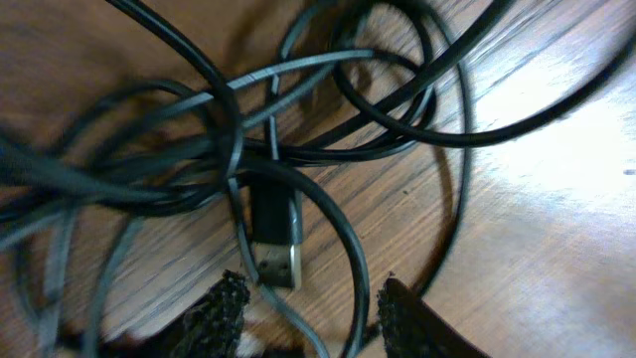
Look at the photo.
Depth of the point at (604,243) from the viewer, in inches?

5.7 in

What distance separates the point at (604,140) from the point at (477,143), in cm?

6.3 cm

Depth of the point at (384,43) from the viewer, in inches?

4.1 in

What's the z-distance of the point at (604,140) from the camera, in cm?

12.9 cm

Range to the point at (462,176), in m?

0.120 m

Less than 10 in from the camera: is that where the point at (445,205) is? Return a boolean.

true

